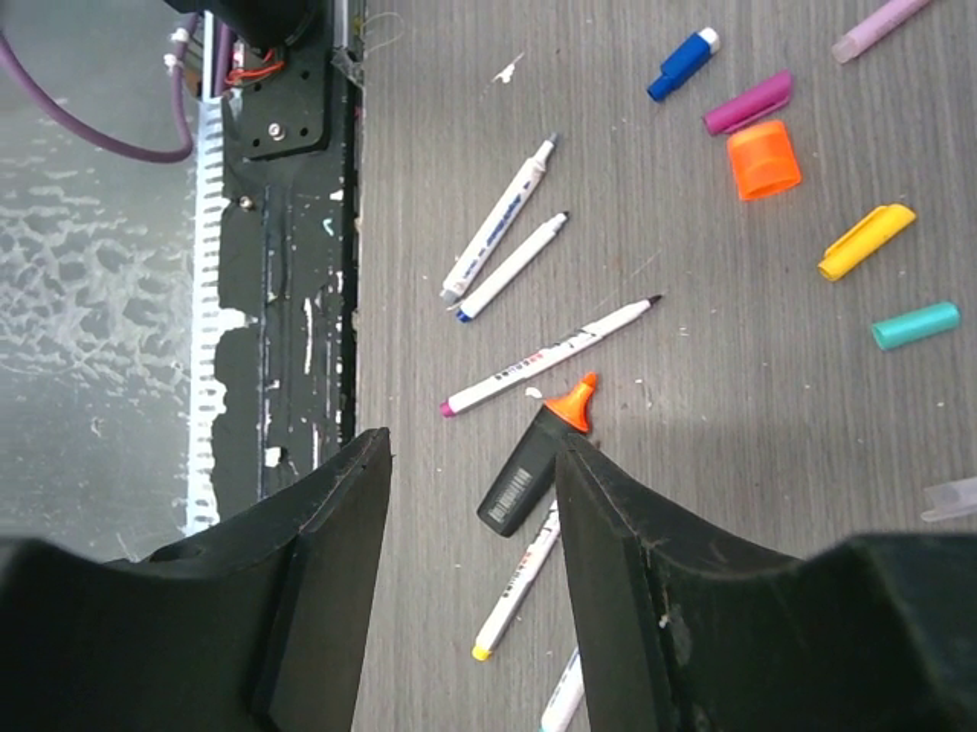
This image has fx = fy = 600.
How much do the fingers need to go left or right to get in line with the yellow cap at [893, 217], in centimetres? Right: 18.7 cm.
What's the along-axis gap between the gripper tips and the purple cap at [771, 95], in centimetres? About 20.6 cm.
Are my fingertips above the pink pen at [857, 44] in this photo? No.
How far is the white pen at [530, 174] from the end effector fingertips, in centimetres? About 22.7 cm.
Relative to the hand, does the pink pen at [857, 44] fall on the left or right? Right.
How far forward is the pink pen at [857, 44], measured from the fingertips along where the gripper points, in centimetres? About 21.5 cm.
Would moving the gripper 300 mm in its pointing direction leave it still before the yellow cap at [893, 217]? No.
